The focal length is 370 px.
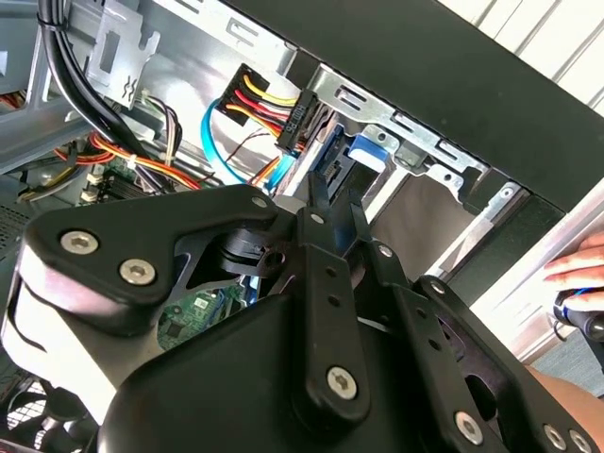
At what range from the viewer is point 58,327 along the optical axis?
2.71 inches

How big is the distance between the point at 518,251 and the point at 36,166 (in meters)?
0.38

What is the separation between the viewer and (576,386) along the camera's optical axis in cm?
42.1

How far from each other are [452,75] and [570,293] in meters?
0.33

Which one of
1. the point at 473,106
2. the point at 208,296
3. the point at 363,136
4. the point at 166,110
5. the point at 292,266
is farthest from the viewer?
the point at 208,296

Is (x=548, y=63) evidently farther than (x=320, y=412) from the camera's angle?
Yes

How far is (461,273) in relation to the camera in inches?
6.84

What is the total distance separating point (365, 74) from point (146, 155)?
170mm

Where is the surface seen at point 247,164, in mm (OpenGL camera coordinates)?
(-49, 54, -341)

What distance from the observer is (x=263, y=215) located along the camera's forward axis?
11.2cm

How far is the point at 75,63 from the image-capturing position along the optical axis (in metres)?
0.18

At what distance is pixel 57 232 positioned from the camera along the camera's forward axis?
0.232 ft

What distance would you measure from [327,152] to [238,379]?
131 millimetres

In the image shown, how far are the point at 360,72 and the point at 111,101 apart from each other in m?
0.23

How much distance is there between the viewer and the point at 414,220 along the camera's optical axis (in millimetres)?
274

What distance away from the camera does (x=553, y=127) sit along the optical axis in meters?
0.14

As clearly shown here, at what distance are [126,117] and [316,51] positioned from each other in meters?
0.24

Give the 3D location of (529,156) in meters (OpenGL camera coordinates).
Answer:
(0.089, 0.027, -0.144)

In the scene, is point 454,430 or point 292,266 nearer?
point 454,430

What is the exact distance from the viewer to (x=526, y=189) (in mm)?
154

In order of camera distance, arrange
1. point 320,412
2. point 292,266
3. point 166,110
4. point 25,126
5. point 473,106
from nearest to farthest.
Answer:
point 320,412
point 292,266
point 473,106
point 25,126
point 166,110

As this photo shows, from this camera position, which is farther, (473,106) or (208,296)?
(208,296)

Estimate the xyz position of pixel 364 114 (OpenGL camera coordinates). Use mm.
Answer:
(25, 43, -147)
